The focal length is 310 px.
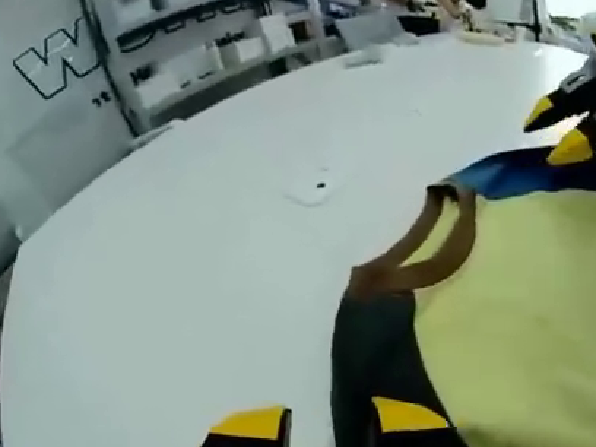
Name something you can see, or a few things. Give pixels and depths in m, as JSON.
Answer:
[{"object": "yellow garment", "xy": [579, 336], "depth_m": 0.127}, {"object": "white table", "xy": [173, 292], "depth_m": 0.267}]

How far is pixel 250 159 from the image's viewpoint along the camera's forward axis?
1.448 ft

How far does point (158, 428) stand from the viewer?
16.4cm

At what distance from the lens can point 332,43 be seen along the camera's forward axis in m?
2.295

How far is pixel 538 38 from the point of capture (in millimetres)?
1324

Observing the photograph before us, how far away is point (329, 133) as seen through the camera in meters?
0.446

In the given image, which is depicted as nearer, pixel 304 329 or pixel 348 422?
pixel 348 422

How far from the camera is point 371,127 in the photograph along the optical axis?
1.427 ft

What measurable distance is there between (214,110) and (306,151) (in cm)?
48.0

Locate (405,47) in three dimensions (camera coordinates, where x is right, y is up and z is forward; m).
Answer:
(0.394, 0.698, 1.016)

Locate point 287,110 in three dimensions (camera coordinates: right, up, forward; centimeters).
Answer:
(-2.4, 22.7, 59.3)

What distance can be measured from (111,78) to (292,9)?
1.784m

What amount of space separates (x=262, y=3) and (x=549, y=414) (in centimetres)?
317.5

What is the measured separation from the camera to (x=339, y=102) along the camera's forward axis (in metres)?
0.559

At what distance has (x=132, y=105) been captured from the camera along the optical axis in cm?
167.7

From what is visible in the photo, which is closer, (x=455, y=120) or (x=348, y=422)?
(x=348, y=422)

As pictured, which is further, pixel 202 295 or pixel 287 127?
pixel 287 127

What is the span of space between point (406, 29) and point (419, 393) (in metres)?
1.677
